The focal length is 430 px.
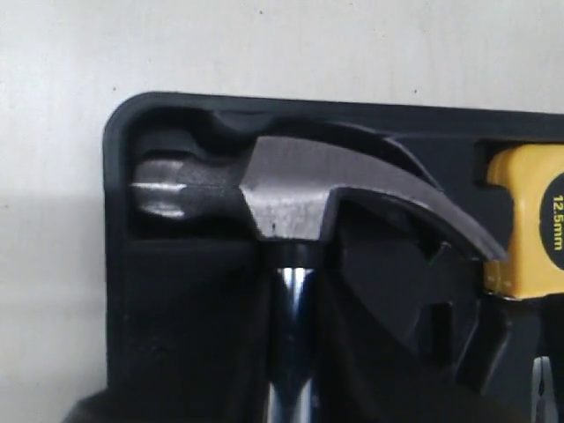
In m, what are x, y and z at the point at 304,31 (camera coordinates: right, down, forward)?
(0.008, -0.060, 0.161)

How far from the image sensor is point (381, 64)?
0.174m

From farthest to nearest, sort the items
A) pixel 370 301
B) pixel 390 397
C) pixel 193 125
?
1. pixel 370 301
2. pixel 193 125
3. pixel 390 397

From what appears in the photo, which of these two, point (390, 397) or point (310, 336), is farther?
point (310, 336)

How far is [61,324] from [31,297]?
0.49 inches

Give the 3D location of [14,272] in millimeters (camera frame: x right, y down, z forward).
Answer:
(-80, 24, 132)

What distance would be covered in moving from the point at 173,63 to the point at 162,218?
0.054m

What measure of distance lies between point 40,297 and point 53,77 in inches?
2.64

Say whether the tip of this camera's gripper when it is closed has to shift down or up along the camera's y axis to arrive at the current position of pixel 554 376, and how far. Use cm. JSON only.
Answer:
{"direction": "down", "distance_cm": 5.0}

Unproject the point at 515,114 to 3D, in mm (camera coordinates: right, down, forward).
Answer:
(92, -31, 172)

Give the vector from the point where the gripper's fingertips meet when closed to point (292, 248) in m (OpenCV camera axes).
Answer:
(0.001, -0.020, -0.017)

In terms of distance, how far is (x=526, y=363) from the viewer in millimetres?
183

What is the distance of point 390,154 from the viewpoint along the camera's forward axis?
15.3 cm

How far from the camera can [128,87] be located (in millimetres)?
140

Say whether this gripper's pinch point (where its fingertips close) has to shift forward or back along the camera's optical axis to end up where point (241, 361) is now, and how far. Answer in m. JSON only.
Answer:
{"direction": "back", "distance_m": 0.049}

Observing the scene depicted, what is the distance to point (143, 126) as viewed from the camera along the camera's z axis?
127mm

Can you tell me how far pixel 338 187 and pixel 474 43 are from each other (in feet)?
0.414

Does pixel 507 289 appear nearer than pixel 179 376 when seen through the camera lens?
No

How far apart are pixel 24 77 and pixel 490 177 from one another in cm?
17.1

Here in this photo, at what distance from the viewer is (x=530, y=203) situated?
175 millimetres

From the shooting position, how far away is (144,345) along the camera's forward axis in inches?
4.81

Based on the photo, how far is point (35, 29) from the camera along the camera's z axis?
0.130m

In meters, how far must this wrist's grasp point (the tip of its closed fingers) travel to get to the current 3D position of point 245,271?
0.019

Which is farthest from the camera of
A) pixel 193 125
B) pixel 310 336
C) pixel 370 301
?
pixel 370 301

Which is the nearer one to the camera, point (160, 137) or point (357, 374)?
point (357, 374)

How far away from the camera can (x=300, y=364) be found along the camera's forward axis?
0.099 m
